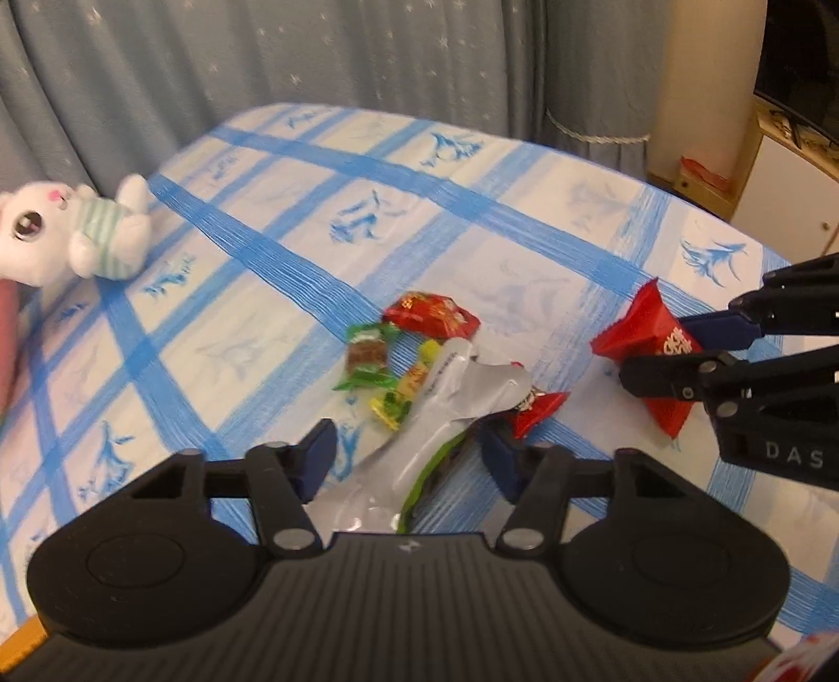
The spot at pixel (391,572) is 11 cm above the tabletop.
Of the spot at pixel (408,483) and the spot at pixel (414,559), the spot at pixel (408,483) is lower.
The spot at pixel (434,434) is 3 cm above the tabletop.
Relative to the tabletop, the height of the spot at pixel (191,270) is 0 cm.
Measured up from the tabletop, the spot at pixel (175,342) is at 0 cm.
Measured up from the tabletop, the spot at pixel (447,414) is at 3 cm.
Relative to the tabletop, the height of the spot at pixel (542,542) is 10 cm.
